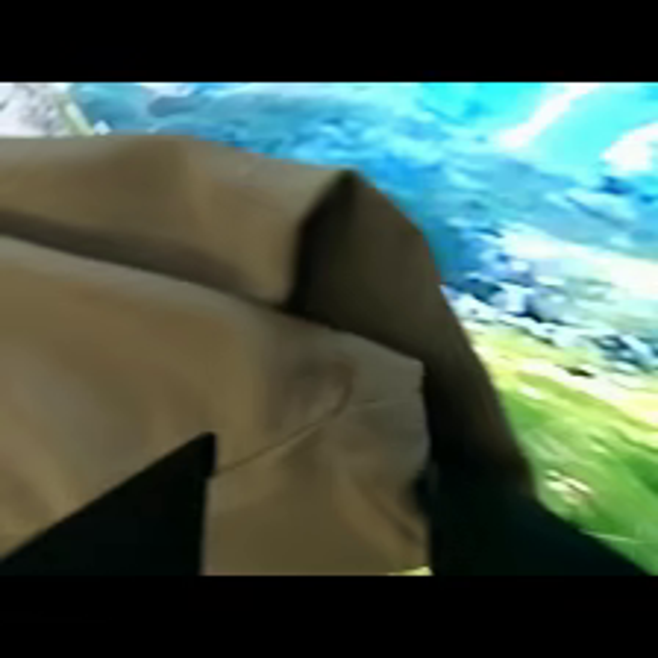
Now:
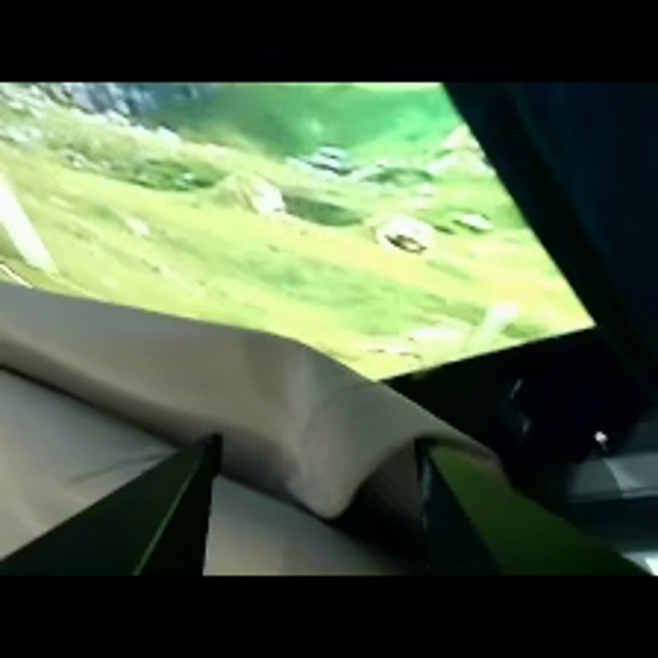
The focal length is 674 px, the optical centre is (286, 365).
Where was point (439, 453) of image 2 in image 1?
on the gripper
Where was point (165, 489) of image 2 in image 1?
on the gripper
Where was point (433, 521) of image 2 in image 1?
on the gripper
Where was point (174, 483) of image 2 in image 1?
on the gripper
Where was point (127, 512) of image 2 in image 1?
on the gripper
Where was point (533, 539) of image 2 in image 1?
on the gripper
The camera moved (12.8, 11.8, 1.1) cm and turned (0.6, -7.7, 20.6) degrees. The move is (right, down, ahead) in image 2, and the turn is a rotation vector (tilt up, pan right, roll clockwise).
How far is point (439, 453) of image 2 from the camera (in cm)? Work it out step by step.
Same point in image 1: it moves with the camera, so can't triangulate
Depth by eye: about 15.3 cm
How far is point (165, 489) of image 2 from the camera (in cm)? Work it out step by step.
Same point in image 1: it moves with the camera, so can't triangulate
Depth by eye: about 13.1 cm
